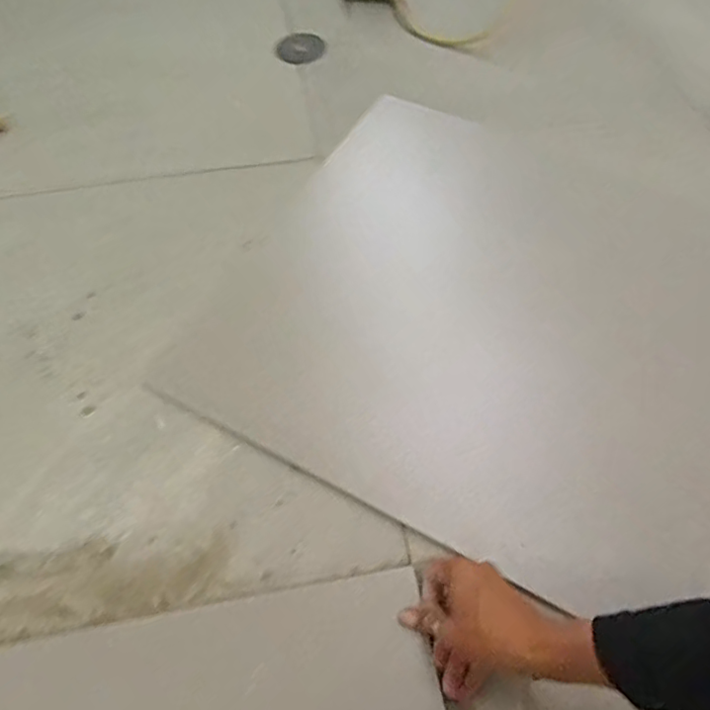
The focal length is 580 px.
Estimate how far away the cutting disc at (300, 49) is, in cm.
97.9
